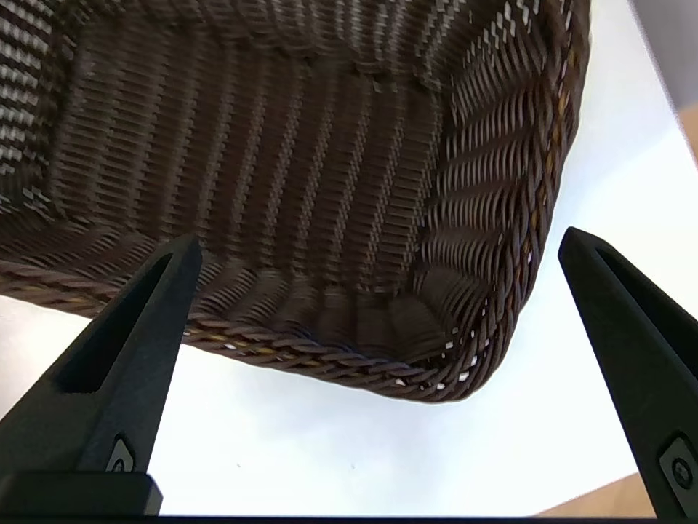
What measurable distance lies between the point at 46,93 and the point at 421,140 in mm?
225

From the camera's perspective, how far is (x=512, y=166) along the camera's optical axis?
0.220m

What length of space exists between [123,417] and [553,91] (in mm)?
208

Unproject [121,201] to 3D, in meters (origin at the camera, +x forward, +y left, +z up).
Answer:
(0.283, 0.140, 0.037)

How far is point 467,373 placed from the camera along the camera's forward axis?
20.1 cm

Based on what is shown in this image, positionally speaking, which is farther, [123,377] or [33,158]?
[33,158]

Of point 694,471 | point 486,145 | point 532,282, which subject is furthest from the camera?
point 486,145

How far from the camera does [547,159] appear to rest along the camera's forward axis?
0.673 feet

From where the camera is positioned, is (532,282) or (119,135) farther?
(119,135)

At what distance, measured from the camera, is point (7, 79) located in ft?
0.815

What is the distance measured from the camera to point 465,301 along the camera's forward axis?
221 millimetres

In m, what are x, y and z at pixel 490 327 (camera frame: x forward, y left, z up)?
(0.200, -0.060, -0.028)

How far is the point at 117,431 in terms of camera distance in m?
0.076

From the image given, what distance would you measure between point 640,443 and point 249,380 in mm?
244

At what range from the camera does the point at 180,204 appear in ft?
0.937

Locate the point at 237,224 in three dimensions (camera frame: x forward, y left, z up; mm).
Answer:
(287, 69, 23)

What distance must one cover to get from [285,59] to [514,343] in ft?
0.759

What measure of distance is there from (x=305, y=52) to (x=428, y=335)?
0.189 m

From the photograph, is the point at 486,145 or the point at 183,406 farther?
the point at 183,406

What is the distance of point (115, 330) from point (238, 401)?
8.81 inches

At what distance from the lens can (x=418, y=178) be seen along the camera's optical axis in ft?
0.962

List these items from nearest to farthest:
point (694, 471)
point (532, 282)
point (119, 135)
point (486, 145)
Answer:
point (694, 471) → point (532, 282) → point (486, 145) → point (119, 135)

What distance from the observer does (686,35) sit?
0.292m
